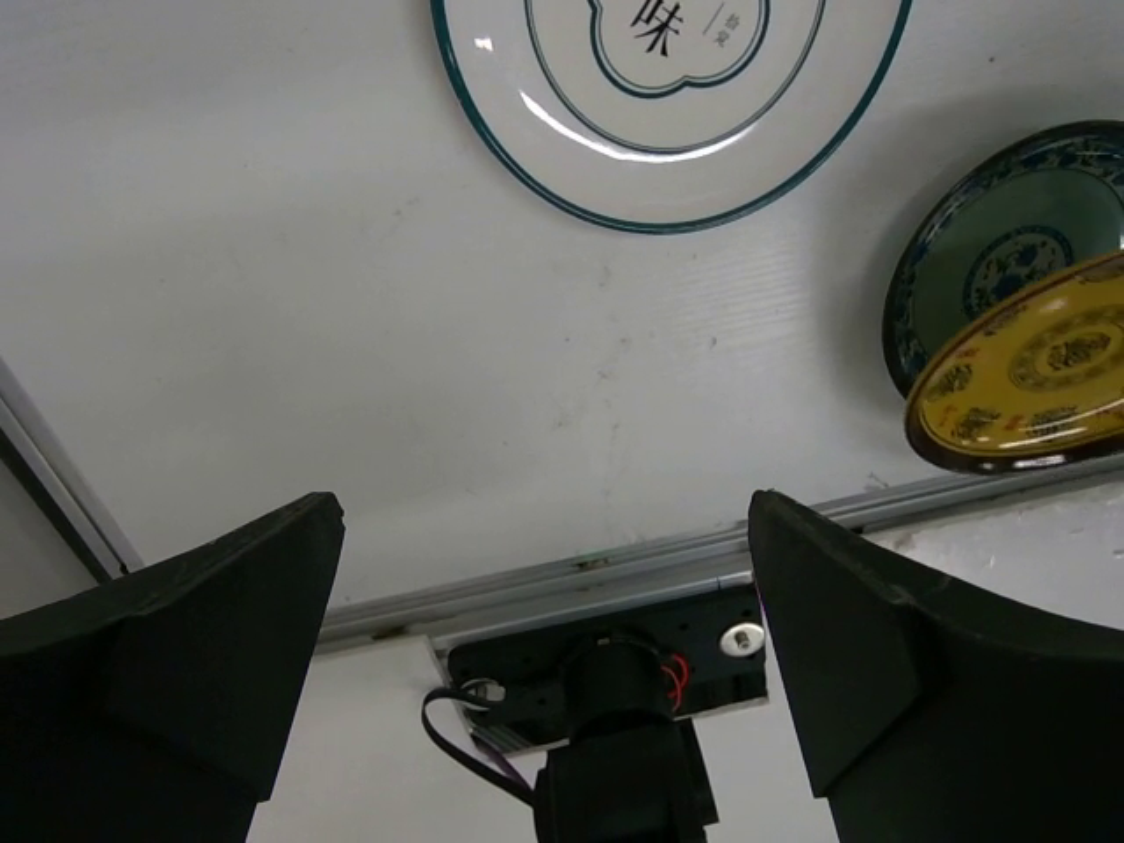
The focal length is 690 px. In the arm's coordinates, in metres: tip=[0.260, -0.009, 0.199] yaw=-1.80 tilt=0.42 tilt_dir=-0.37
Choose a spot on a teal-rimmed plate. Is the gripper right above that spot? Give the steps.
Teal-rimmed plate: at (650, 115)
Spot straight below the gripper: (527, 280)
Offset right in the image ≈ 0.052 m
Offset up in the image ≈ 0.070 m
Image right, in the arm's axes = (cos(yaw), sin(yaw)) = (cos(-1.80), sin(-1.80)) = (-0.227, -0.974)
Image up, in the arm's axes = (-sin(yaw), cos(yaw)) = (0.974, -0.227)
Move = offset right × image right + offset up × image up = 0.052 × (-0.227, -0.974) + 0.070 × (0.974, -0.227) = (0.056, -0.067) m
New position = tip + move = (0.260, -0.009) + (0.056, -0.067) = (0.316, -0.076) m
Distance to move = √(0.056² + (-0.067)²) = 0.087 m
Lined up (within 0.02 m)? 0.087 ≥ 0.02, so no
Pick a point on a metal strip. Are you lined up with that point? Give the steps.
Metal strip: at (520, 598)
Spot straight below the gripper: (527, 280)
Offset right in the image ≈ -0.011 m
Offset up in the image ≈ -0.197 m
Image right, in the arm's axes = (cos(yaw), sin(yaw)) = (cos(-1.80), sin(-1.80)) = (-0.227, -0.974)
Image up, in the arm's axes = (-sin(yaw), cos(yaw)) = (0.974, -0.227)
Move = offset right × image right + offset up × image up = -0.011 × (-0.227, -0.974) + (-0.197) × (0.974, -0.227) = (-0.189, 0.055) m
New position = tip + move = (0.260, -0.009) + (-0.189, 0.055) = (0.071, 0.046) m
Distance to move = √((-0.189)² + 0.055²) = 0.197 m
Lined up (within 0.02 m)? 0.197 ≥ 0.02, so no
